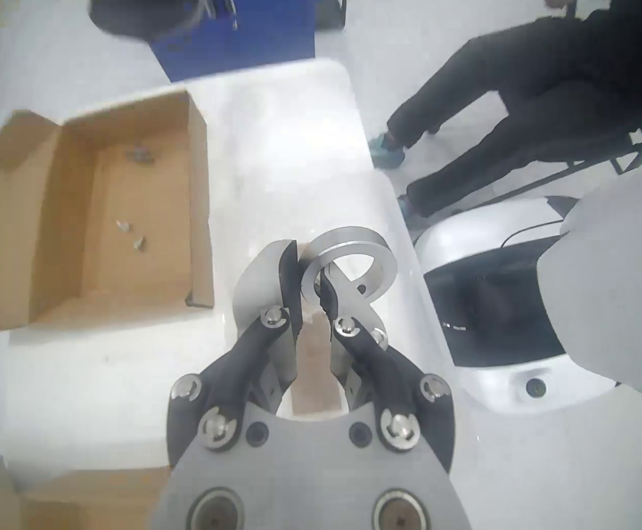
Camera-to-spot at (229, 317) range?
~327 mm.
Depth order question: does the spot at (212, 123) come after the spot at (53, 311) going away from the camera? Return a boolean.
True
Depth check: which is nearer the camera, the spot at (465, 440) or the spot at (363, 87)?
The spot at (465, 440).
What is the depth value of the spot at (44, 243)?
~295 mm.
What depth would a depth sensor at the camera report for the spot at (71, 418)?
~293 mm.
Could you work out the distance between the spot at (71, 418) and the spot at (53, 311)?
~151 mm.
